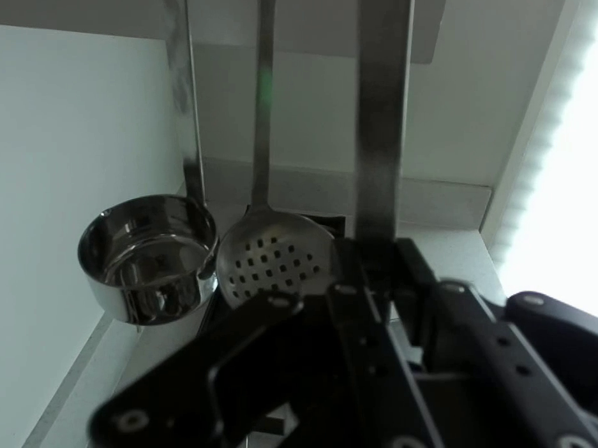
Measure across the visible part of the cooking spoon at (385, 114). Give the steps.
Actual size ≈ 1.4 cm
Opposite edges: (356, 114), (405, 115)
Apparent size = √((405 - 356)² + (115 - 114)²) = 49 px
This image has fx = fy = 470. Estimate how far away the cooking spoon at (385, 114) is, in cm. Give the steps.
Depth = focal length × actual size / apparent size = 470 × 1.4 / 49 = 13.4 cm
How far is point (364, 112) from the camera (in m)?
0.13
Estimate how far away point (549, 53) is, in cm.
87.0
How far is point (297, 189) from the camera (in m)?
1.05
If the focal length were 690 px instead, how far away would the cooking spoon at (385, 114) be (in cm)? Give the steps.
Depth = focal length × actual size / apparent size = 690 × 1.4 / 49 = 19.7 cm
